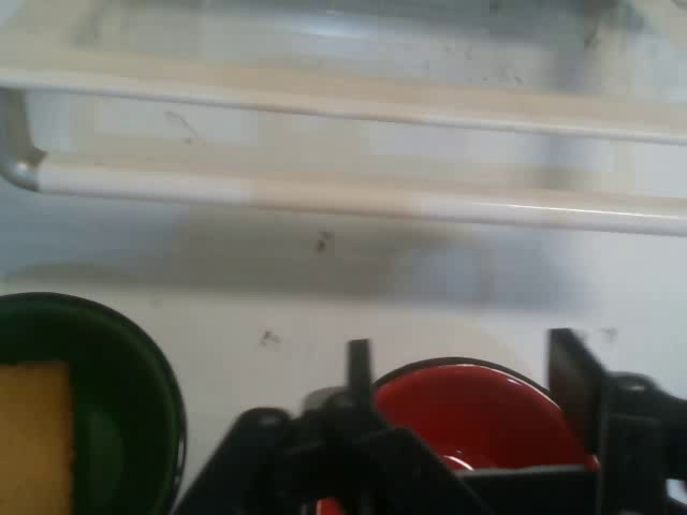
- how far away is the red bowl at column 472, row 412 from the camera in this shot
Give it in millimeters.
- About 357 millimeters from the camera.
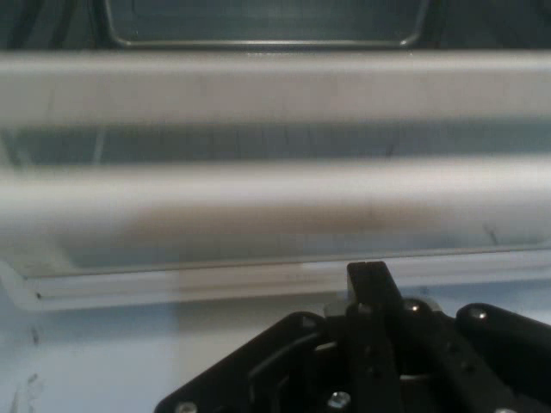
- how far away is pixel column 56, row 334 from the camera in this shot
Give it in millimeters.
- About 401 millimeters from the camera.
